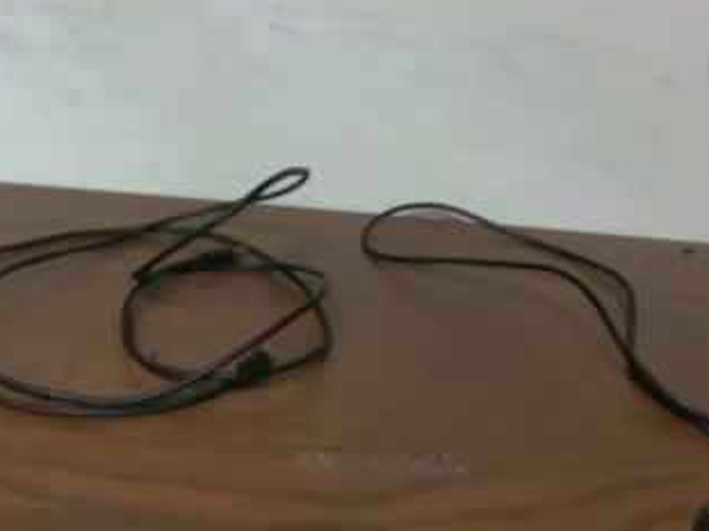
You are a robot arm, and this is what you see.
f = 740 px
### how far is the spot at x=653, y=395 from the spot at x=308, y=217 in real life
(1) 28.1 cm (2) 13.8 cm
1

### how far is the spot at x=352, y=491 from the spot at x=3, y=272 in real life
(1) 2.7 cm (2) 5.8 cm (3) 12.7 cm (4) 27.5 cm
4

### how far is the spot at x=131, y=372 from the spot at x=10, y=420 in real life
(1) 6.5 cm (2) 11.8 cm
1

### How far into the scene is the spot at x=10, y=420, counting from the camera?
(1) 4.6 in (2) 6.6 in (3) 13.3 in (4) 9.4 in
3

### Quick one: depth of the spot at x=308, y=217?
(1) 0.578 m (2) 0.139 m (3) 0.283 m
1

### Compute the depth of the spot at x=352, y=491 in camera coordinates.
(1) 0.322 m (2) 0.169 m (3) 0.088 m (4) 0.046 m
1

